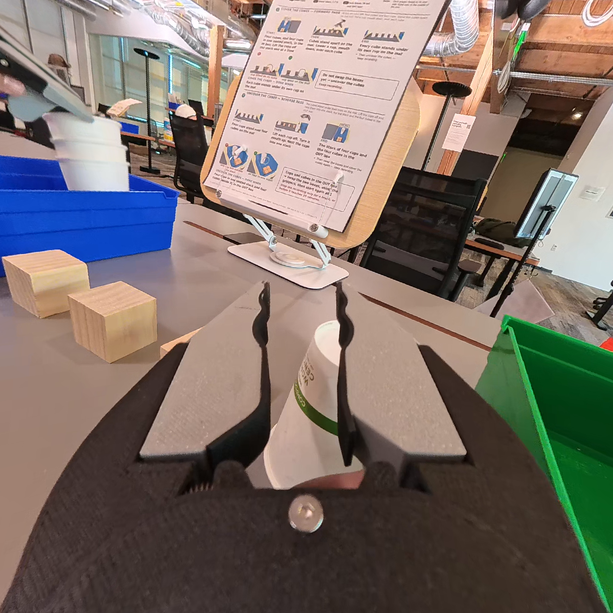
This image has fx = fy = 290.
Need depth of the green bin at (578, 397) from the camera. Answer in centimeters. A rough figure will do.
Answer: 30 centimeters
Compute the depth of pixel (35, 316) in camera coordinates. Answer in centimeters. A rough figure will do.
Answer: 30 centimeters
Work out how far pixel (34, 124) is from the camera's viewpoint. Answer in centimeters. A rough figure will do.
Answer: 186 centimeters
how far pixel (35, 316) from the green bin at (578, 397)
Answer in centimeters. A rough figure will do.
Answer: 56 centimeters
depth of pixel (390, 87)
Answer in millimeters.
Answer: 422 millimeters
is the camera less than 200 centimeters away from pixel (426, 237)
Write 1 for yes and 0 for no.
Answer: 1
